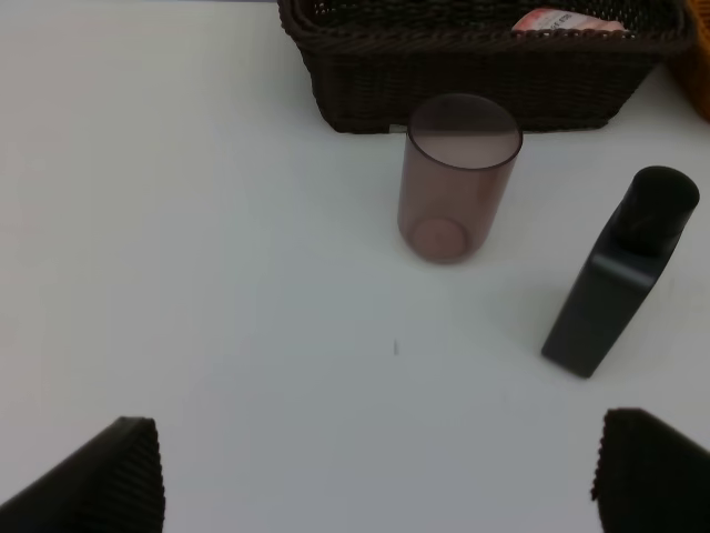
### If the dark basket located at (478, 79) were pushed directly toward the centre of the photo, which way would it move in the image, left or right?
left

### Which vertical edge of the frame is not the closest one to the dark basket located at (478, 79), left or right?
left

